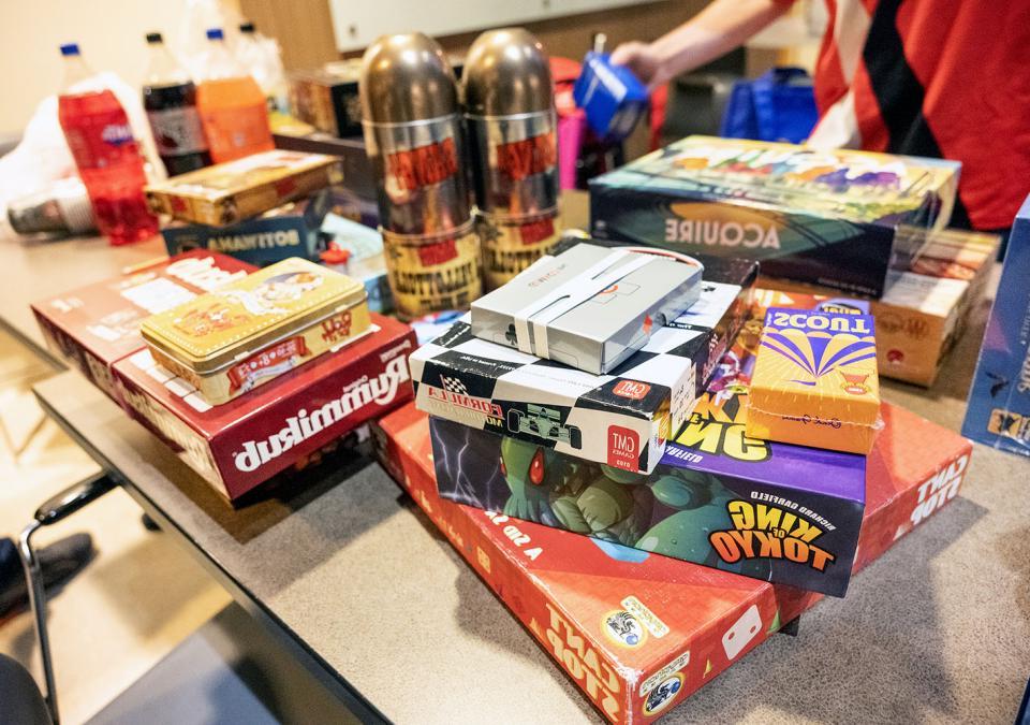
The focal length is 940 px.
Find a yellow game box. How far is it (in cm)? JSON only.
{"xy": [258, 328], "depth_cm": 70.0}
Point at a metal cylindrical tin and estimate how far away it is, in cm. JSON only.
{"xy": [414, 134], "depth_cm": 79.5}
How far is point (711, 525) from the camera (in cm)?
59.3
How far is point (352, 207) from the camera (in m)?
1.173
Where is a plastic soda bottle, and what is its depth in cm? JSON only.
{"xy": [104, 155], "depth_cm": 120.2}
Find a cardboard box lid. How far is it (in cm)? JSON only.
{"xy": [256, 396], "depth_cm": 69.3}
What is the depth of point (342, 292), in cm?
73.9
